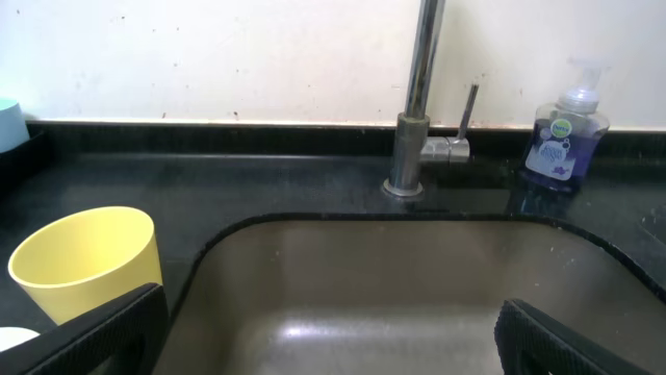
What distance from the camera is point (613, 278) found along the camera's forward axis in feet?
1.174

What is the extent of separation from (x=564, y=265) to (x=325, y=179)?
1.019 feet

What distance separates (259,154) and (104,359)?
448 mm

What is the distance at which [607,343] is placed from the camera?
0.356 metres

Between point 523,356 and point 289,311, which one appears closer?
point 523,356

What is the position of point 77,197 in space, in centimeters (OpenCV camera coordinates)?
(-30.7, 0.8, 40.9)

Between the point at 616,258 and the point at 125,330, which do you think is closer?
the point at 125,330

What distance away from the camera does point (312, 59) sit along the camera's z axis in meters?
0.456

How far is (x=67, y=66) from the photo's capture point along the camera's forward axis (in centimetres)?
44.9

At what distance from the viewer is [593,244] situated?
38.0cm

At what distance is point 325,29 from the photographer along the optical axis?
43.8cm

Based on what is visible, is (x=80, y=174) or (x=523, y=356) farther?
(x=80, y=174)

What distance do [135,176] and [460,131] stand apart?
42.1 centimetres

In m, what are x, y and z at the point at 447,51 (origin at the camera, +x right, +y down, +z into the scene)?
(0.158, -0.189, 0.460)

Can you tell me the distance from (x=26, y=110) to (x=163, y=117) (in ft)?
0.621

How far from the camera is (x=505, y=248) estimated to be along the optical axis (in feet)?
1.384

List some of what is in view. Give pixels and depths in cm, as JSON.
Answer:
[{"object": "soap bottle", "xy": [564, 136], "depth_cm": 43.0}, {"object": "yellow cup", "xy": [88, 261], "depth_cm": 24.0}, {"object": "tap", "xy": [418, 95], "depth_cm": 37.7}]

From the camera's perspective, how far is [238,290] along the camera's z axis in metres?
0.397
